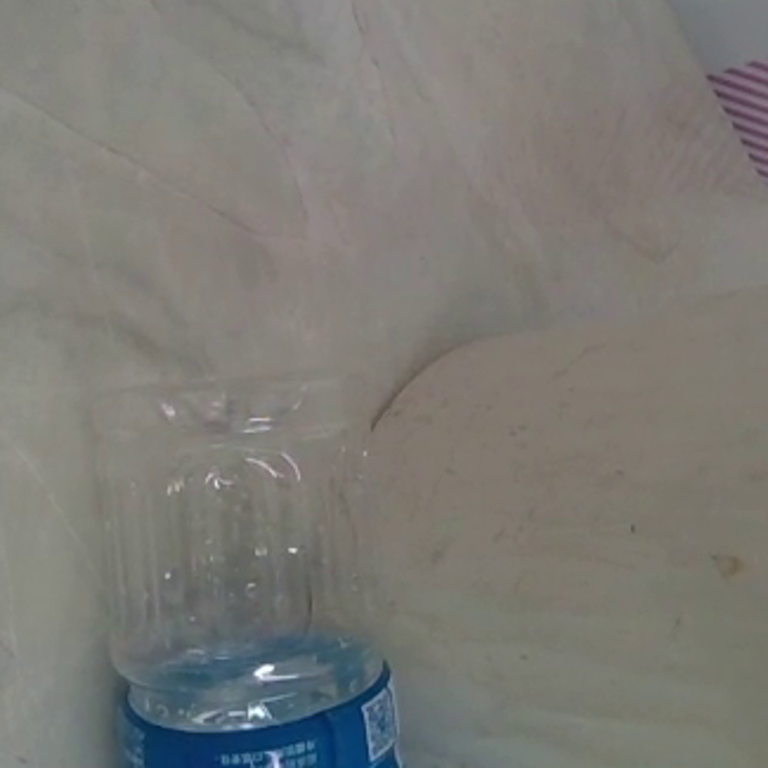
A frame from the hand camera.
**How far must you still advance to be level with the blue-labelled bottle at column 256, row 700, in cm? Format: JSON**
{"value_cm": 6.6}

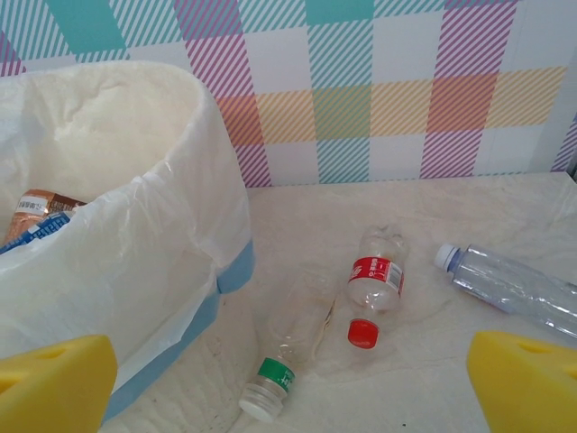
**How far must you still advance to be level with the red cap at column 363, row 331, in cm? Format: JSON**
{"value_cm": 21.2}

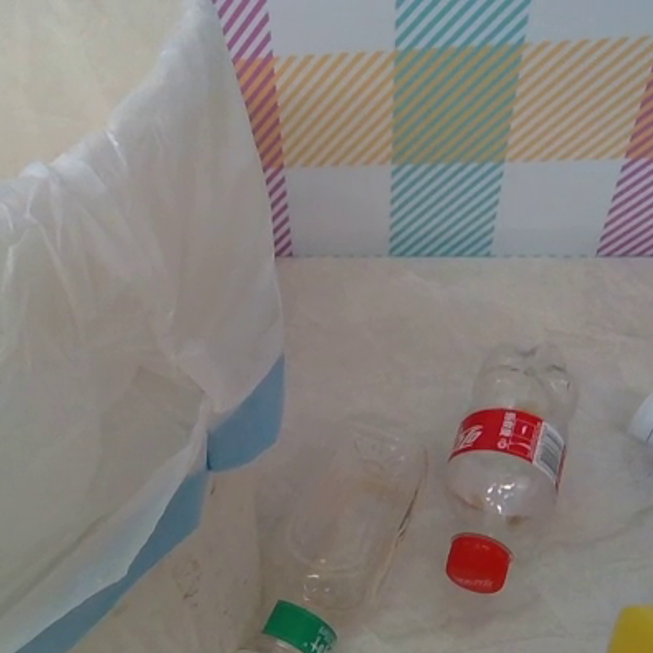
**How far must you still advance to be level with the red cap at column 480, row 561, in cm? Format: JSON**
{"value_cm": 19.4}

